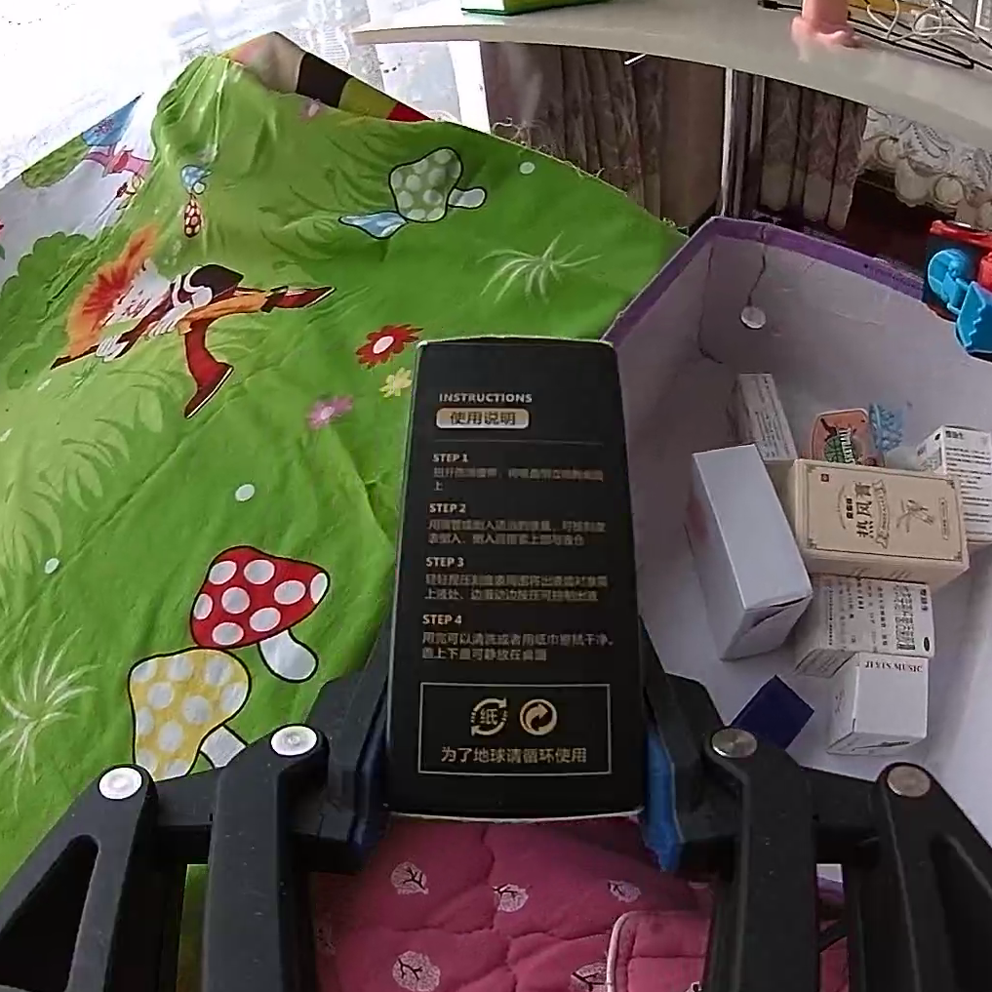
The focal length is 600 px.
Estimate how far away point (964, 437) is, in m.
0.281
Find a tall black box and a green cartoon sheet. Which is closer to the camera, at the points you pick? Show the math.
Tall black box: pixel (514, 575), depth ≈ 9.1 cm
Green cartoon sheet: pixel (129, 430), depth ≈ 29.9 cm
Depths: 9.1 < 29.9
Closer: tall black box
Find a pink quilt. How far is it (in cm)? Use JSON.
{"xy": [520, 945], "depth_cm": 17.1}
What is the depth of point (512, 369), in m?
0.108
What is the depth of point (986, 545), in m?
0.272
